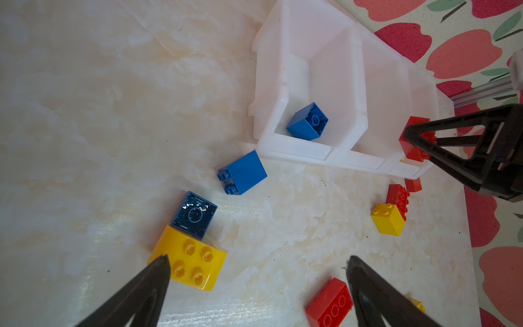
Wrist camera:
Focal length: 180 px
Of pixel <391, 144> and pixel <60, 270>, pixel <60, 270> is lower.
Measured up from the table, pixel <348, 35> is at 3 inches.
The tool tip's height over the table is 5 inches.
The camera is 8 inches above the table.
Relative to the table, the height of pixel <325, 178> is 0 inches.
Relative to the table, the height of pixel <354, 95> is 3 inches.
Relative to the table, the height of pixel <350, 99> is 3 inches.
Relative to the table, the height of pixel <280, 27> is 3 inches.
